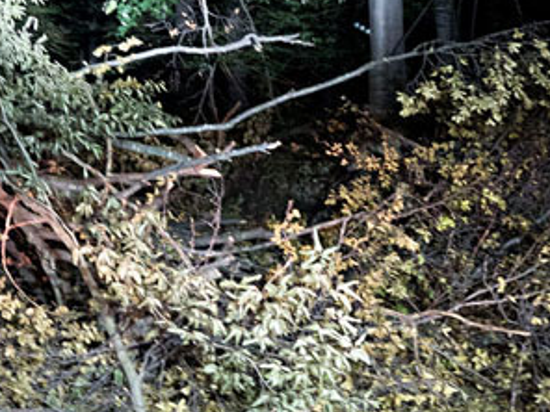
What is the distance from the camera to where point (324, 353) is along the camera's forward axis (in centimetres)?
567

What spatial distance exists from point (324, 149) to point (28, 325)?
16.8 feet

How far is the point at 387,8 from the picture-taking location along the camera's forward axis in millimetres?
11123

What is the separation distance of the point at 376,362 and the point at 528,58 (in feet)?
7.96

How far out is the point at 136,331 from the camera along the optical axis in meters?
5.72

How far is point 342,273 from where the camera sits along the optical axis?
23.3 ft

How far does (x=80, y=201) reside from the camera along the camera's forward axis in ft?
18.3

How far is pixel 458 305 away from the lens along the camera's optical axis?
6746mm

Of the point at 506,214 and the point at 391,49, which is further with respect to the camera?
the point at 391,49

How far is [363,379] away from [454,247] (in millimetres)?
1630

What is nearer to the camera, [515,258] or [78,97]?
[78,97]

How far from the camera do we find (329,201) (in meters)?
7.65

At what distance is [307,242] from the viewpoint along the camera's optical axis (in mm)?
8057

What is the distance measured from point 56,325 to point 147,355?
54cm

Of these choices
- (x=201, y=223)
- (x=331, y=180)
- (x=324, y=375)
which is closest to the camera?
(x=324, y=375)

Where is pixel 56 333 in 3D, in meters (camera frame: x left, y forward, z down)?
(1.17, 5.51, 0.69)

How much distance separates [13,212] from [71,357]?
85 cm

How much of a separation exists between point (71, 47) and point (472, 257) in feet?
18.6

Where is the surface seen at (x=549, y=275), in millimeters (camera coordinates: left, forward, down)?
(-1822, 7523, 453)

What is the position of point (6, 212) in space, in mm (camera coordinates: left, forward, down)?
(1531, 5798, 48)

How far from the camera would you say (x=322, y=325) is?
5888 millimetres

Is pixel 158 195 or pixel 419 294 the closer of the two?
pixel 158 195

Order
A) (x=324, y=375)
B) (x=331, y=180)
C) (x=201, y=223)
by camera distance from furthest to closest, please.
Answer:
(x=331, y=180), (x=201, y=223), (x=324, y=375)
